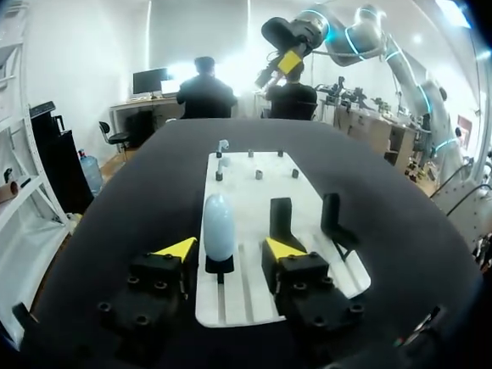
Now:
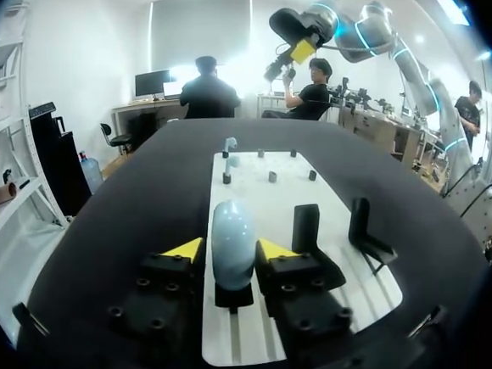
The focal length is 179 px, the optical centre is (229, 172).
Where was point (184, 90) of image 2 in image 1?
[181, 89]
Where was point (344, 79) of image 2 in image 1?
[340, 78]
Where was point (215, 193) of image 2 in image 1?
[208, 189]
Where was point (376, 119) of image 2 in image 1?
[371, 118]
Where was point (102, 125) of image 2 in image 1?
[100, 123]
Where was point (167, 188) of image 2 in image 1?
[167, 185]
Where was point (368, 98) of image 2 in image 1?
[364, 97]
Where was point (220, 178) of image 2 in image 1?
[213, 176]
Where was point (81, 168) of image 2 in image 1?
[81, 166]
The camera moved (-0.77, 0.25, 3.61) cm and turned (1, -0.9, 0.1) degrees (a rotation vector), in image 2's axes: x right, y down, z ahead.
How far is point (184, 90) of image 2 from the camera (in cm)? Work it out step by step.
Same point in image 1: (181, 89)
Lens distortion: too large to triangulate
Depth ~ 154.8 cm
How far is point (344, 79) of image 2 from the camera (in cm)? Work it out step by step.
Same point in image 1: (340, 78)
Lens distortion: too large to triangulate
Depth ~ 159.6 cm
